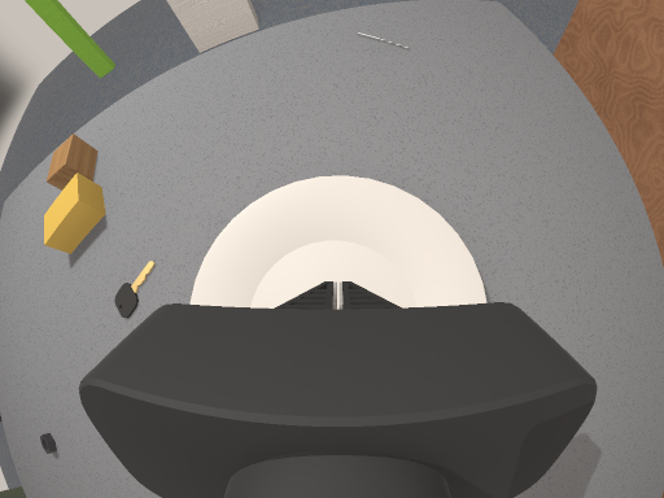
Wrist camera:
> Tell me the distance between the block near (73, 214) and the key near (130, 295).
[1] 11.5 cm
[2] 7.2 cm
1
> How far is the key near (130, 295) from me, looking through this camera?
[1] 20.6 cm
[2] 9.5 cm
1
> Is the block near (73, 214) in excess of 50 cm from the lens?
[1] Yes
[2] No
2
> What is the distance between the camera and the spot at pixel (206, 59)?
[1] 45.1 cm
[2] 119.2 cm
[3] 73.3 cm
[4] 27.7 cm
4
> Work out how far the spot at pixel (293, 105) is from the camera's viewpoint.
[1] 6.1 cm
[2] 3.1 cm
[3] 11.8 cm
[4] 23.1 cm
4
> Where along the depth axis is the spot at pixel (212, 161), counting from the camera?
[1] 10.9 cm
[2] 22.9 cm
[3] 101.1 cm
[4] 48.1 cm
2
> what is distance of the spot at pixel (528, 99) to the camera
[1] 2.9 cm
[2] 5.5 cm
[3] 10.5 cm
[4] 20.2 cm
4
> What's the range from the camera to the spot at pixel (99, 241)?
[1] 23.1 cm
[2] 41.0 cm
[3] 13.1 cm
1
